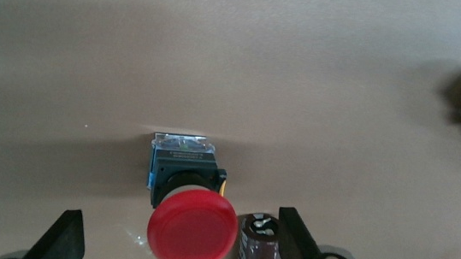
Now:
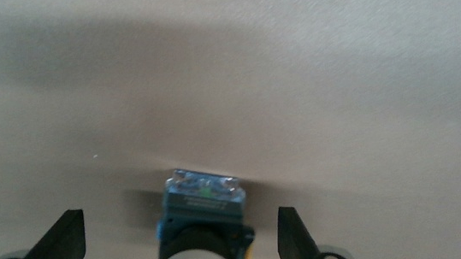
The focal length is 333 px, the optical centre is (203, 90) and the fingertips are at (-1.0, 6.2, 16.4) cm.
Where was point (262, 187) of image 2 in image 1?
[226, 142]
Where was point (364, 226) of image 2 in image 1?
[302, 167]
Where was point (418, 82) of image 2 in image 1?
[341, 55]
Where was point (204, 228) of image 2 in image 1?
[189, 172]
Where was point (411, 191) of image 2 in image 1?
[335, 139]
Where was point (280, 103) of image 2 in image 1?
[239, 74]
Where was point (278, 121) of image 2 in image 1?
[237, 89]
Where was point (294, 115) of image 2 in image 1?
[250, 84]
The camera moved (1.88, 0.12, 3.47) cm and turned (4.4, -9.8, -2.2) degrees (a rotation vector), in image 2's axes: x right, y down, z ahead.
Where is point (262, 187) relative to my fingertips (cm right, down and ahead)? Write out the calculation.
Match in image 1: (226, 142)
Lens distortion: small
With the camera's turn undone = (226, 142) rotated by (-4.4, 9.8, 2.2) degrees = (283, 172)
Shift in x = 283 - 262 = 21 px
Pixels from centre = 283 - 203 = 80 px
Depth = (focal length · move right - pixels from centre · move ahead) / shift = (333 · 1.88 - 80 · 3.47) / 21 = (626.04 - 277.6) / 21 = 348.44 / 21 = 16.6 cm
Right of the camera = (x - centre x) · depth / focal length = (262 - 203) · 16.6 / 333 = 2.9 cm
Down from the camera = (y - centre y) · depth / focal length = (187 - 90) · 16.6 / 333 = 4.8 cm
From the fingertips = (right, down, depth) - fingertips = (2.9, 4.8, 16.6) - (-1.0, 6.2, 16.4) = (3.9, -1.4, 0.2) cm
If I closed now, would that point be between the fingertips? maybe
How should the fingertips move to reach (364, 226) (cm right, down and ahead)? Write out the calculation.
Match in image 1: (302, 167)
Lens distortion: small
With the camera's turn undone = (302, 167) rotated by (-4.4, 9.8, 2.2) degrees = (367, 206)
Shift in y = 206 - 226 = -20 px
Pixels from centre = 206 - 90 = 116 px
Depth = (focal length · move down - pixels from centre · move ahead) / shift = (333 · 0.12 - 116 · 3.47) / (-20) = (39.96 - 402.52) / (-20) = -362.56 / (-20) = 18.1 cm
Right of the camera = (x - centre x) · depth / focal length = (364 - 203) · 18.1 / 333 = 8.8 cm
Down from the camera = (y - centre y) · depth / focal length = (226 - 90) · 18.1 / 333 = 7.4 cm
From the fingertips = (right, down, depth) - fingertips = (8.8, 7.4, 18.1) - (-1.0, 6.2, 16.4) = (9.8, 1.2, 1.7) cm
If I closed now, would that point be between the fingertips? no
